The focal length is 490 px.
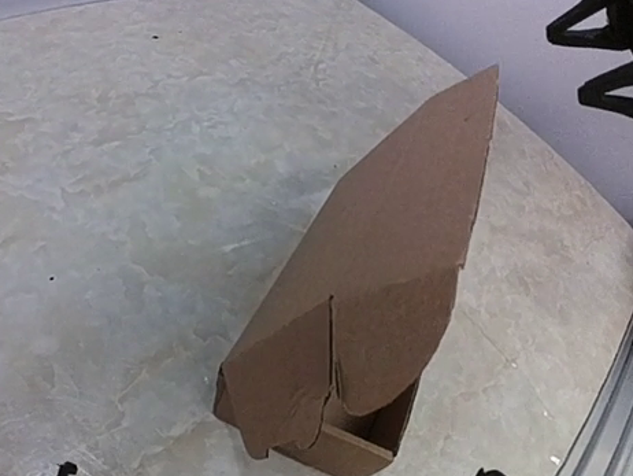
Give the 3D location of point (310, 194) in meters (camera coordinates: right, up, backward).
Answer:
(-0.005, 0.037, -0.405)

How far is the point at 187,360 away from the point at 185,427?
42mm

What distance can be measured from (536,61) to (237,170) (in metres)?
0.584

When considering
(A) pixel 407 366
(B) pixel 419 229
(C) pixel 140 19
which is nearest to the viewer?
(A) pixel 407 366

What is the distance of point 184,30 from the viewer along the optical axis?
1.755 feet

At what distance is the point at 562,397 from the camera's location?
35.2 centimetres

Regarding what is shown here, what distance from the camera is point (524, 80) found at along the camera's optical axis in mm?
738

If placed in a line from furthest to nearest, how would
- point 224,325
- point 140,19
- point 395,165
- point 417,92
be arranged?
point 417,92 > point 140,19 > point 224,325 > point 395,165

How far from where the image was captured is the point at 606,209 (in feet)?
2.024

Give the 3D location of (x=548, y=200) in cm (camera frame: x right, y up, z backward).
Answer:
(29.0, 4.9, -55.8)

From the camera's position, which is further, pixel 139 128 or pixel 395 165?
pixel 139 128

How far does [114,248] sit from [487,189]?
1.283 ft

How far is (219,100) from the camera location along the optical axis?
0.456m

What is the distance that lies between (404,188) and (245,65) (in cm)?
37.6

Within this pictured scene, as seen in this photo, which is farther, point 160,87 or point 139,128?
point 160,87

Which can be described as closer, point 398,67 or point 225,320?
point 225,320

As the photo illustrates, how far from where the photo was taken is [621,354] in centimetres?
41.8

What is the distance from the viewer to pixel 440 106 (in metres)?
0.267

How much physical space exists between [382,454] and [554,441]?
190mm

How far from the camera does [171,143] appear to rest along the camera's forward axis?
0.392 meters

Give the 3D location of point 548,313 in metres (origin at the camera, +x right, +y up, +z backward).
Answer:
(0.218, -0.067, -0.414)

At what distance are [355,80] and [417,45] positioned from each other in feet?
0.798

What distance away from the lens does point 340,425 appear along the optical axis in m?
0.271
